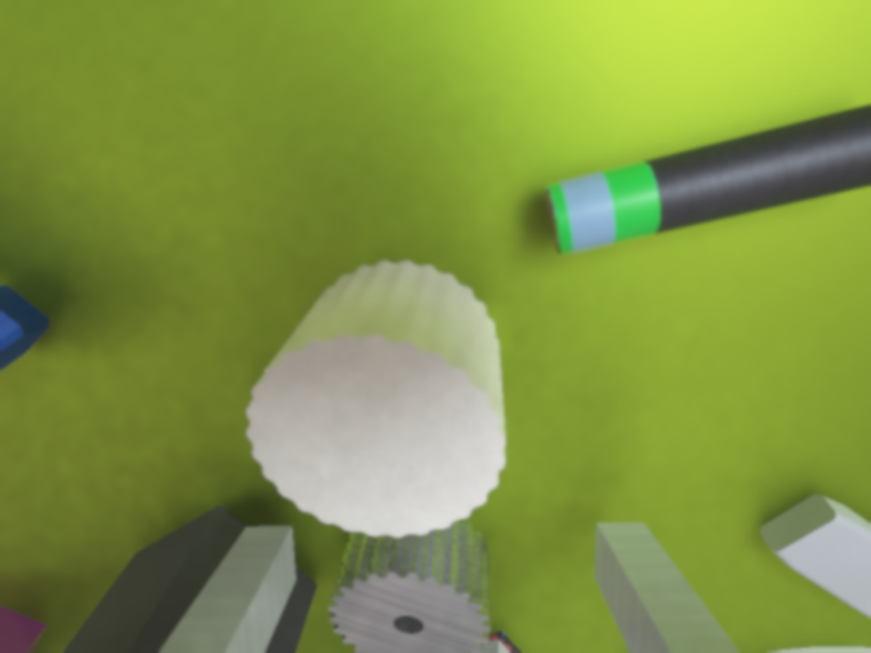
The along-axis distance from the fingertips to the surface at (53,638) works out to 4.6 cm.
The camera sees the USB stick at a depth of 9.3 cm.
Measured from the fingertips in the gripper frame, the block near (174,587) lies 5.5 cm to the left, 0.9 cm down and 0.0 cm back.
